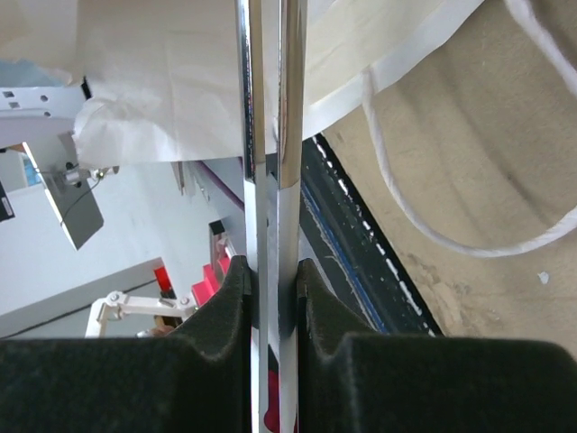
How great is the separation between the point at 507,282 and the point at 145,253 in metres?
2.81

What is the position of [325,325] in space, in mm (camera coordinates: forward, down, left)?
(81, 23, -8)

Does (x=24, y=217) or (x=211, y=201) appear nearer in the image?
(x=211, y=201)

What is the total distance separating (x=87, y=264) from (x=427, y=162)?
9.300ft

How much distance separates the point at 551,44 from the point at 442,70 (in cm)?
5.1

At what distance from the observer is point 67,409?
0.03 meters

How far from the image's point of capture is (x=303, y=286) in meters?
0.11

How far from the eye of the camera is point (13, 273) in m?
2.46

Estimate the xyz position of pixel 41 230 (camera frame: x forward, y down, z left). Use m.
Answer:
(2.561, 0.094, 1.663)

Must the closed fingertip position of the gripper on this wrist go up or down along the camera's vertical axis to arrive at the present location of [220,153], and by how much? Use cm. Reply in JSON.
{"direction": "up", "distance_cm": 5.3}

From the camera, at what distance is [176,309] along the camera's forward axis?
1.07 m

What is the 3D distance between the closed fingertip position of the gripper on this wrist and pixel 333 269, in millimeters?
218

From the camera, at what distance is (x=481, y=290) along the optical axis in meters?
0.21

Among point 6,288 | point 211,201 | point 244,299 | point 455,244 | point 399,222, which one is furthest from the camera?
point 6,288

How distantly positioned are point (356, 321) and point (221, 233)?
76.1cm

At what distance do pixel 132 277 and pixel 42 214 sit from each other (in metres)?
0.73

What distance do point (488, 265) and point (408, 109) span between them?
9.2cm

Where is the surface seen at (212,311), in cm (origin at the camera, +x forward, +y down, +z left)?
(9.0, 2.2, 1.8)

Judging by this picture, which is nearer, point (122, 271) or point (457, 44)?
point (457, 44)

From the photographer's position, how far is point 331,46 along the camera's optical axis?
0.714 feet

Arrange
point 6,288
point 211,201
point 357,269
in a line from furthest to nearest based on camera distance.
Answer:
1. point 6,288
2. point 211,201
3. point 357,269

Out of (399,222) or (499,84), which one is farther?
(399,222)

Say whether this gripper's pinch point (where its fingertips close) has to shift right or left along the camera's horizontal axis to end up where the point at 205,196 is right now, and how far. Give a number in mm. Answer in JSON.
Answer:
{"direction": "left", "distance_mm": 187}

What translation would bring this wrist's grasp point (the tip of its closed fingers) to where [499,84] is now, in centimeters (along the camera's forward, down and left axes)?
(1.0, -7.1, -9.0)

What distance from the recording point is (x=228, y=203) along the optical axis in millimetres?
715

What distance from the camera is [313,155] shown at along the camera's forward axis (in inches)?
13.12

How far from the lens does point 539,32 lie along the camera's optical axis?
13.8 centimetres
